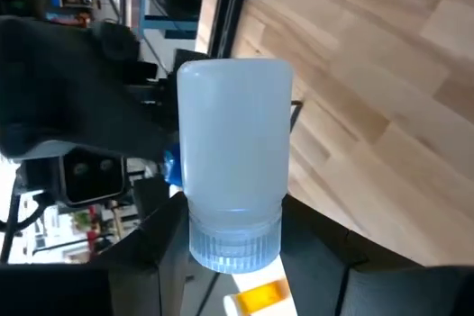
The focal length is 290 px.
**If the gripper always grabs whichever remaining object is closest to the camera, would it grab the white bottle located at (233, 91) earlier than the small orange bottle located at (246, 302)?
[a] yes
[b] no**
[a]

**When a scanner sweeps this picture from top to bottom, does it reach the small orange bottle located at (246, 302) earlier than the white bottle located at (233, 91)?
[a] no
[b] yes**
[a]

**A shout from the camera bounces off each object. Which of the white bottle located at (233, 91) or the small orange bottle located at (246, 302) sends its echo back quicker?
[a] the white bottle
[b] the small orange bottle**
[a]

